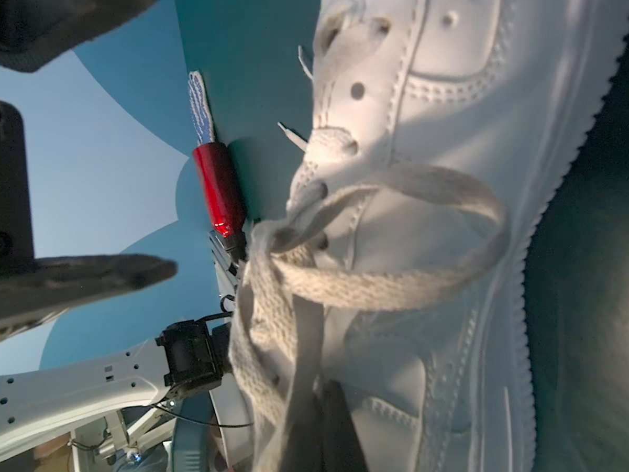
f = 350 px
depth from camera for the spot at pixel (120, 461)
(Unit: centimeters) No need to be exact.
About 121 centimeters.
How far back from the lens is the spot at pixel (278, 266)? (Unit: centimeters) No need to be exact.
About 9 centimeters.
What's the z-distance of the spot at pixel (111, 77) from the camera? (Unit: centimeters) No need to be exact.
About 62 centimeters.
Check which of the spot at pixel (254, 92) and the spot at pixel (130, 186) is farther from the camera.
The spot at pixel (130, 186).
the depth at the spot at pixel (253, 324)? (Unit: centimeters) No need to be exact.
About 10 centimeters.
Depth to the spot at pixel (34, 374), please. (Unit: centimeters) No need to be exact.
About 38 centimeters.
